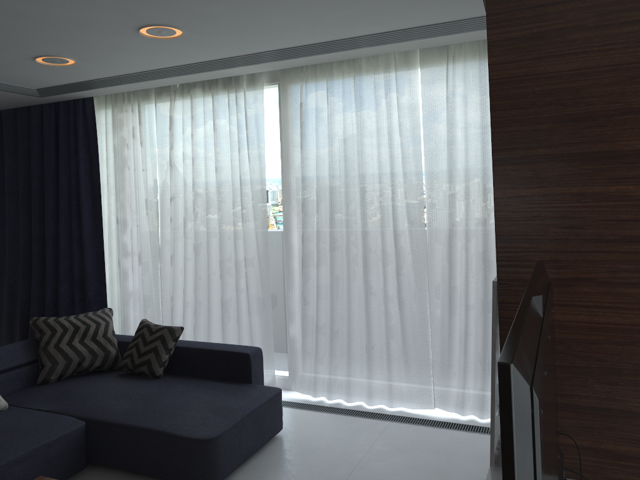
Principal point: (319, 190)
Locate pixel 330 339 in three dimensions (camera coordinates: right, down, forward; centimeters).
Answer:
(8, 112, 415)

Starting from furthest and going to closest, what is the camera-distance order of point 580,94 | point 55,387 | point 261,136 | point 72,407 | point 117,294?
point 117,294
point 261,136
point 55,387
point 72,407
point 580,94

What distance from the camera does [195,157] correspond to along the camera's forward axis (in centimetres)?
470

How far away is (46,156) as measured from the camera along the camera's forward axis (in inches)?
209

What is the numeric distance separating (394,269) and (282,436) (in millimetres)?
1353

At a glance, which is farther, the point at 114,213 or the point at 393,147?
the point at 114,213

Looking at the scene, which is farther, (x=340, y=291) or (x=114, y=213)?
(x=114, y=213)

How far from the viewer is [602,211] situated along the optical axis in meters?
1.93

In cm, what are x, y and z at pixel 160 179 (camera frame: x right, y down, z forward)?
(-141, -10, 489)

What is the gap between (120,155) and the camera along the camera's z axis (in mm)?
5073

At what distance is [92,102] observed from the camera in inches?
203

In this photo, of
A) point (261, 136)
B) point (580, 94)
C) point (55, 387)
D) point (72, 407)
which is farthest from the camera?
point (261, 136)

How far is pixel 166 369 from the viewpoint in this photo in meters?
4.06

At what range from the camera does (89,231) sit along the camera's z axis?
5151 millimetres

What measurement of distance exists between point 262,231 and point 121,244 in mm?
1464

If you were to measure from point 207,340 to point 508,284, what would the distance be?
3228 millimetres

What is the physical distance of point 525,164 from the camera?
203 centimetres

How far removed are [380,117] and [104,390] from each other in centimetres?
263

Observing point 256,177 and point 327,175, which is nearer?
point 327,175

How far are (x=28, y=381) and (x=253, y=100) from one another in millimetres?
2631

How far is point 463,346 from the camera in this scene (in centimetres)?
377

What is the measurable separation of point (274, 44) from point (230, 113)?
3.67ft

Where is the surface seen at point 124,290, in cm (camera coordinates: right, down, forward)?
(-179, 92, 505)
